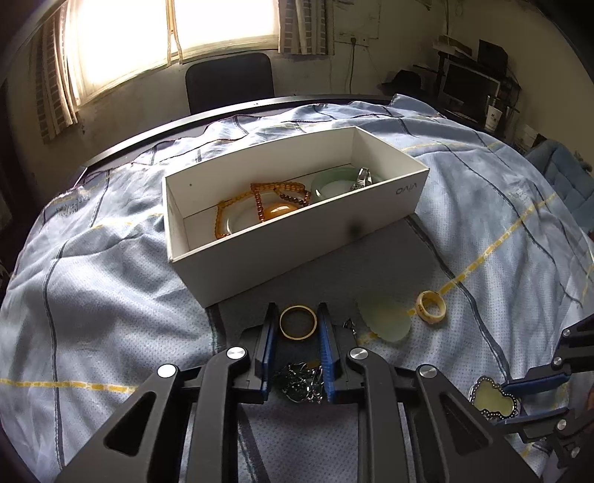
Query: Let me check the distance from the black chair located at (228,84) to the blue checked cloth located at (111,297).
(A) 1.12m
(B) 2.17m
Result: A
Query: I want to know how far the flat pale green stone located at (385,321) is from the camera.
(A) 0.06m
(B) 0.24m
(C) 0.12m
Result: C
Query: How far off is the white box located at (282,256) from whoever took this picture?
(A) 0.13m
(B) 0.25m
(C) 0.47m
Result: A
Query: For this image, is the camera closer to the black chair located at (228,84) or not, when compared with the blue checked cloth located at (111,297)?
(A) No
(B) Yes
Result: A
Query: Compare the depth of the surface at (471,174) and the surface at (361,107); which is closer to the camera?
(A) the surface at (471,174)
(B) the surface at (361,107)
Result: A
